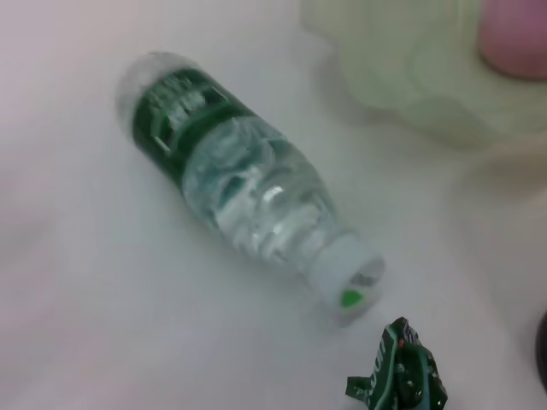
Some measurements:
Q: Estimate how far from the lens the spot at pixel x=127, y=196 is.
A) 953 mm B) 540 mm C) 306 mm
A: C
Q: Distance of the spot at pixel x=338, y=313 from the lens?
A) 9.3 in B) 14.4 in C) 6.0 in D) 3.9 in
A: A
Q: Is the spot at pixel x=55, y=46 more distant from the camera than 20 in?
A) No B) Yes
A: A
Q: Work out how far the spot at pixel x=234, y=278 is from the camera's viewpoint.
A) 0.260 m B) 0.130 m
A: A
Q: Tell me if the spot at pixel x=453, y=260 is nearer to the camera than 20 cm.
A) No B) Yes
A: A
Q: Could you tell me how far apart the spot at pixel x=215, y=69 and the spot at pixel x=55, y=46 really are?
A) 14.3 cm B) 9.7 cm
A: A
